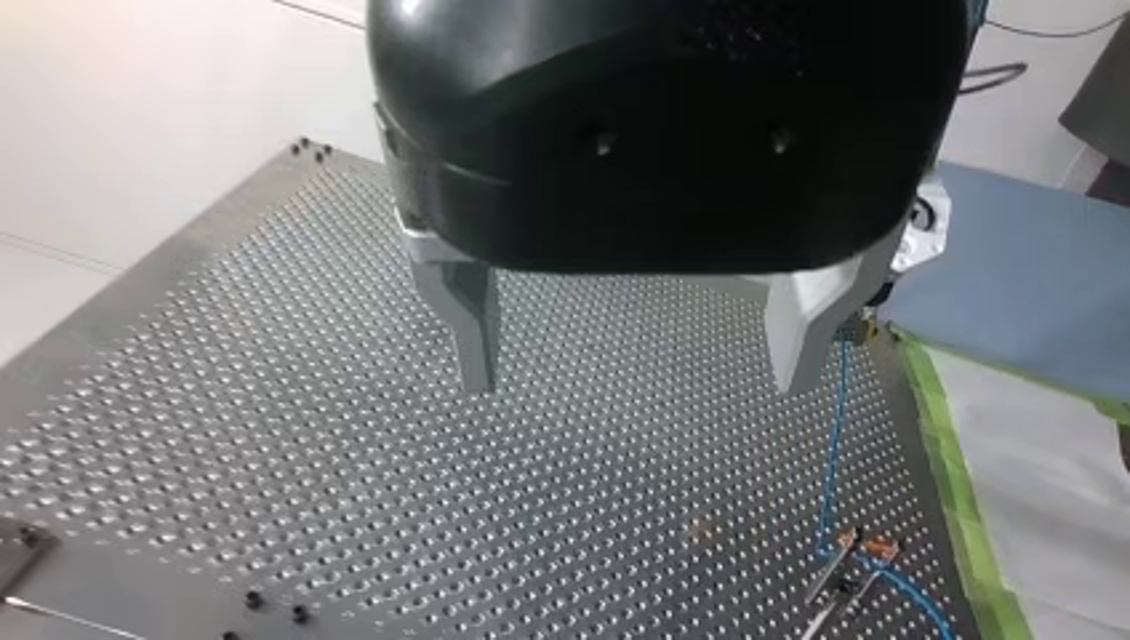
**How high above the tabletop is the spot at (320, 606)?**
0.0 centimeters

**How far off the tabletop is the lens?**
45.7 centimeters

